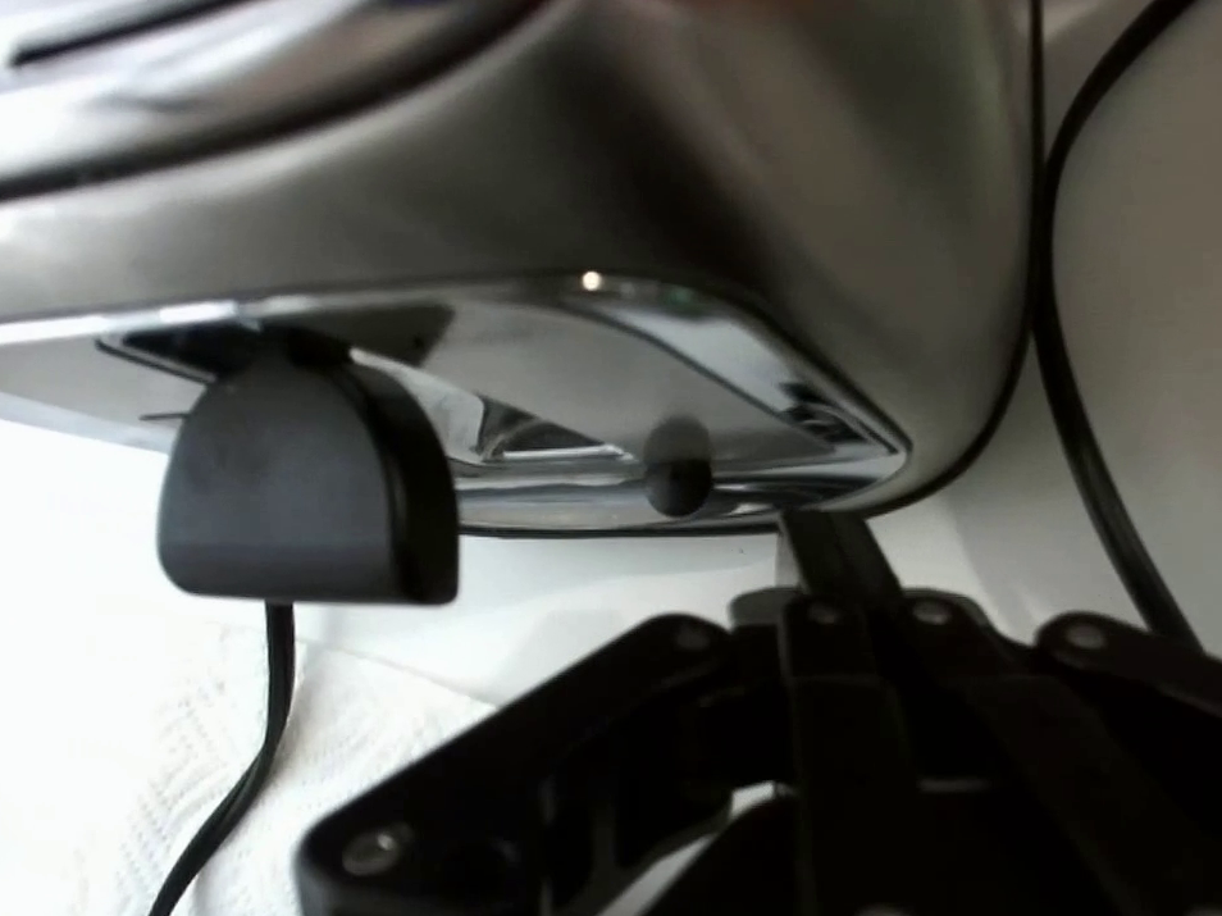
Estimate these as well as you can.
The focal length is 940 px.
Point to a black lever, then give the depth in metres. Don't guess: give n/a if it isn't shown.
[299, 493], 0.11m

